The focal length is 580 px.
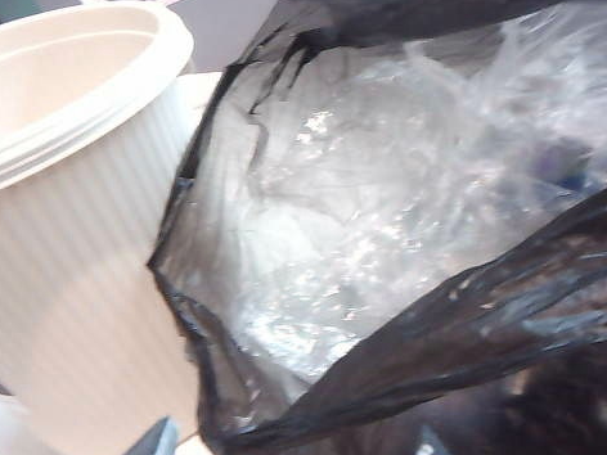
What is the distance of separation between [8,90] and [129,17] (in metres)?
0.119

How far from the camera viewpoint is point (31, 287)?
31.7 cm

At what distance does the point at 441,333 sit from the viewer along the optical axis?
0.165 meters

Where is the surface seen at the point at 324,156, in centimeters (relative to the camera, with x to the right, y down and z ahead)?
(1.3, -4.5, 36.4)

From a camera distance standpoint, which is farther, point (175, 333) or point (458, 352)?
point (175, 333)

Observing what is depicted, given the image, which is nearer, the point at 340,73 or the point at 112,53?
the point at 340,73

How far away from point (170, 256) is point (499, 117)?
21.0 cm

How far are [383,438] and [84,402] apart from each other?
0.218 metres

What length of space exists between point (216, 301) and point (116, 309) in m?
0.057

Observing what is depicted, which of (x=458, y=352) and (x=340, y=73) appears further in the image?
(x=340, y=73)

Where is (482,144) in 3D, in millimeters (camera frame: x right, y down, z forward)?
(105, -48, 334)

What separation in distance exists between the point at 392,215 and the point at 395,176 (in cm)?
2.4

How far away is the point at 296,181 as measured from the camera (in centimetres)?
37.4

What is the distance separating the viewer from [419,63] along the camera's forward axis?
0.327 meters

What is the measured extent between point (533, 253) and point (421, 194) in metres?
0.185

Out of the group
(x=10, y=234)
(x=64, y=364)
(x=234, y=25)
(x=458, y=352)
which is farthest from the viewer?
(x=234, y=25)

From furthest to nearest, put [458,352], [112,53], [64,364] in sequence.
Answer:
[112,53]
[64,364]
[458,352]

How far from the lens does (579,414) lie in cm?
23.3

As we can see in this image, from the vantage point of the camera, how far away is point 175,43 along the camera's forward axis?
1.084ft

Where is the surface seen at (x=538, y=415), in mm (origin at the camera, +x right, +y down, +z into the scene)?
(99, 80, 246)

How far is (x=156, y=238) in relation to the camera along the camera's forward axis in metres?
0.349

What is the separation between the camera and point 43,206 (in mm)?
293

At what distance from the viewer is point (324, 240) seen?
0.372 m
